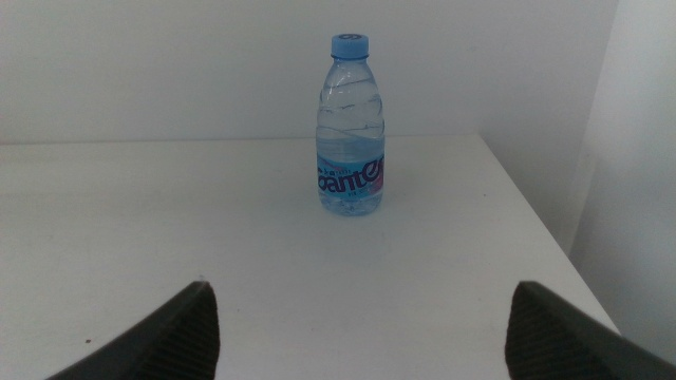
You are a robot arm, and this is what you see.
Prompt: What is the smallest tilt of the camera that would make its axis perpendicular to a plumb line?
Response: Roughly 30 degrees

